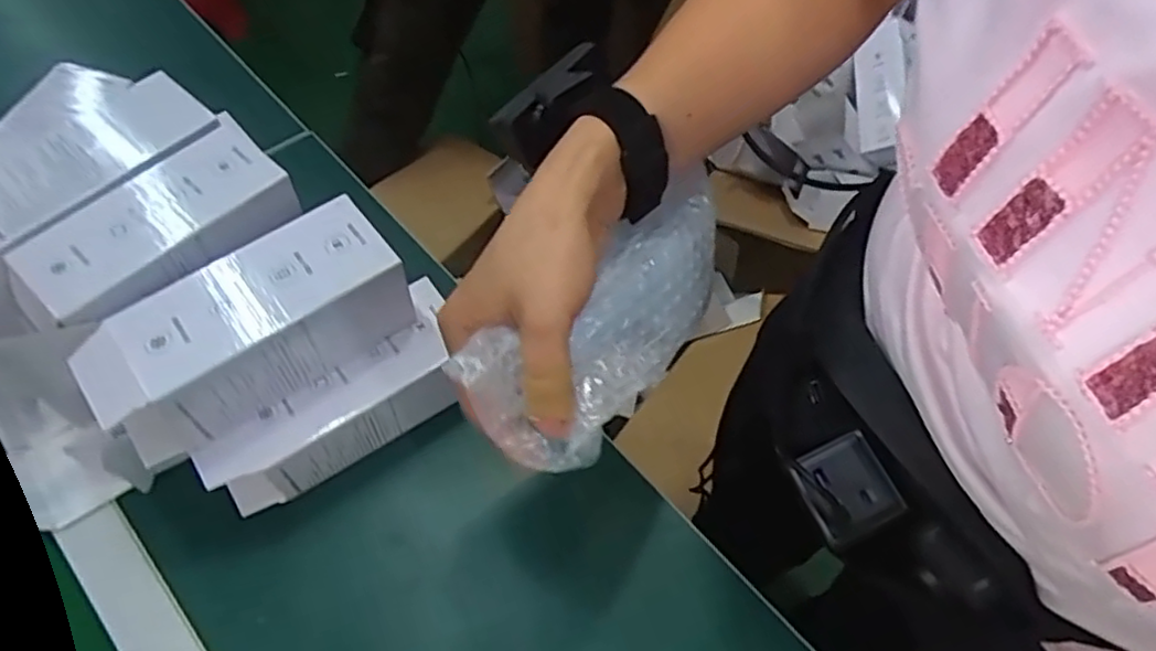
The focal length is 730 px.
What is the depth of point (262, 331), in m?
0.421
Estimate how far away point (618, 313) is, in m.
0.354
